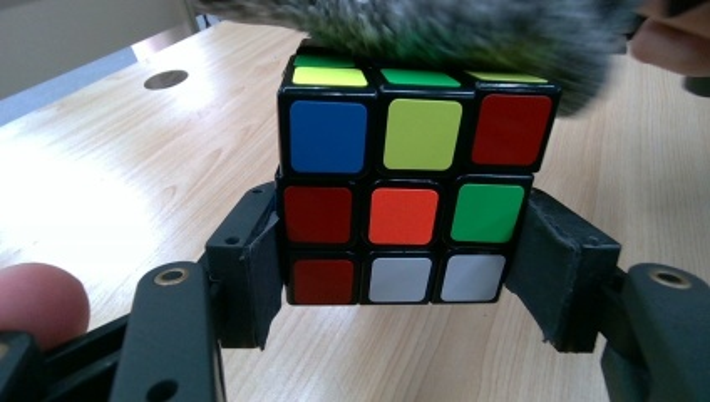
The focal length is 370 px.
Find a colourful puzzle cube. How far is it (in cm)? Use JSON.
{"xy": [407, 181], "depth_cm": 8.2}
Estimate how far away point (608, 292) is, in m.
0.070
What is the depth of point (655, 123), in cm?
27.9
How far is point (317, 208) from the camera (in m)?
0.084
